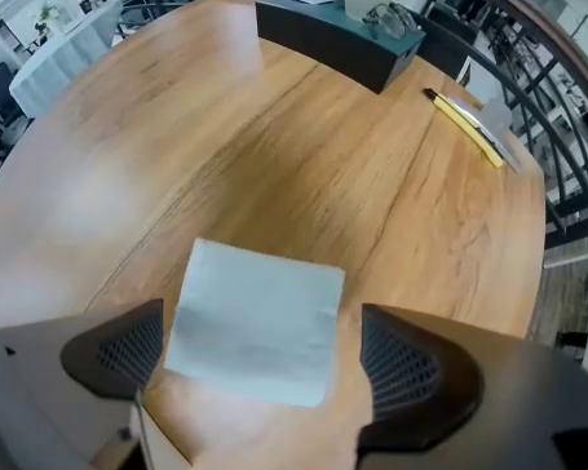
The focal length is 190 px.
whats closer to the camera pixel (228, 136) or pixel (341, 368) Pixel (341, 368)
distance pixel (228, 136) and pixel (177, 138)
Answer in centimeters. 6.4 cm
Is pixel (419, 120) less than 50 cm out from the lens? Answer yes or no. Yes
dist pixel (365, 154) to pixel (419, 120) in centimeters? 11.9 cm
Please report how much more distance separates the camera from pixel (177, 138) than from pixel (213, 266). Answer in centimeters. 7.5 cm
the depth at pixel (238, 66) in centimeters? 22.2 cm
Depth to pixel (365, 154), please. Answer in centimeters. 20.6 cm
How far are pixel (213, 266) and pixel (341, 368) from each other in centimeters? 14.4 cm
